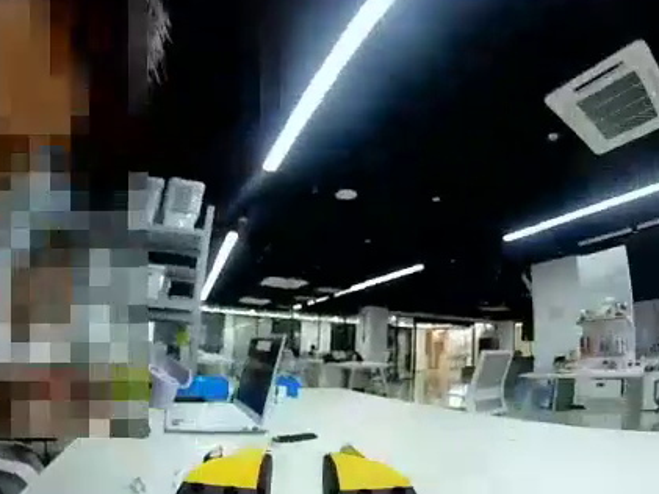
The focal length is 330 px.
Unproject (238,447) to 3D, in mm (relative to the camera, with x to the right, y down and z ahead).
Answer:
(-186, 415, 576)

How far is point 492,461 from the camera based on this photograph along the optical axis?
1.619ft

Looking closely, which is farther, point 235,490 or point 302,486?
point 302,486

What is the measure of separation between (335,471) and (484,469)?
0.574 meters

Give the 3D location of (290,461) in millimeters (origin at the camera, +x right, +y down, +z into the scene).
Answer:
(-69, 404, 525)

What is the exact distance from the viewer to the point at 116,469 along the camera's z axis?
13.72 inches

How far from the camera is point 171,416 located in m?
0.721

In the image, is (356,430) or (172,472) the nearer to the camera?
(172,472)

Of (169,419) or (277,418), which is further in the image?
(277,418)

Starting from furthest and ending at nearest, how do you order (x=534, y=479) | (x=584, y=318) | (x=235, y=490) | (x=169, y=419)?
(x=584, y=318) → (x=169, y=419) → (x=534, y=479) → (x=235, y=490)

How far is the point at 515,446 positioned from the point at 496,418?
35.0 cm

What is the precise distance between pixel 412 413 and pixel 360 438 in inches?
15.71

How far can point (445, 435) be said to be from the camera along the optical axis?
72.1 cm

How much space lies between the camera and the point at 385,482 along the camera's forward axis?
0.079 m

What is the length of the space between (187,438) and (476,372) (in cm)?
212.3

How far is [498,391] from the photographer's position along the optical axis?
7.075 feet

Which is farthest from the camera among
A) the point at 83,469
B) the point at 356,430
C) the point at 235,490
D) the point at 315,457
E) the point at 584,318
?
the point at 584,318

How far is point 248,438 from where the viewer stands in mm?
655

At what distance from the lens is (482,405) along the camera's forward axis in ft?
6.758

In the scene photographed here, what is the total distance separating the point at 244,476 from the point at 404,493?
0.154ft

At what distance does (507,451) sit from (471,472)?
0.569ft

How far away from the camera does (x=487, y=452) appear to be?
55.2cm

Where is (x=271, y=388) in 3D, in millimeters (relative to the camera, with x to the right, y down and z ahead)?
(-143, 353, 763)
